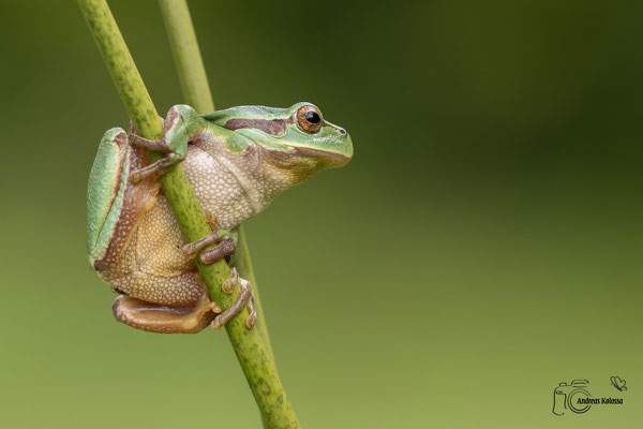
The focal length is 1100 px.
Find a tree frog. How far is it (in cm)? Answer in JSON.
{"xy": [224, 197], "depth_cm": 16.0}
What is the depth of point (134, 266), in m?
0.16
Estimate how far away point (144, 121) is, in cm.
13.0
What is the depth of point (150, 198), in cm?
15.4
